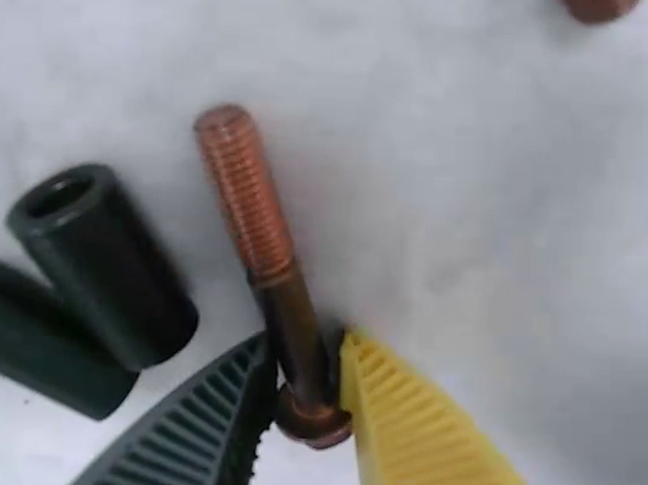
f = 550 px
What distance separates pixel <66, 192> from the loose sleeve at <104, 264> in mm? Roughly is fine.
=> 14 mm
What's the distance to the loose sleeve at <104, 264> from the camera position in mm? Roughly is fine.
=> 97 mm
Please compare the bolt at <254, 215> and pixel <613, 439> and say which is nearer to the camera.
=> the bolt at <254, 215>
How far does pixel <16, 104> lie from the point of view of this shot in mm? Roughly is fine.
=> 89 mm
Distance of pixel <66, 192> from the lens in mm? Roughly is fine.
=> 98 mm
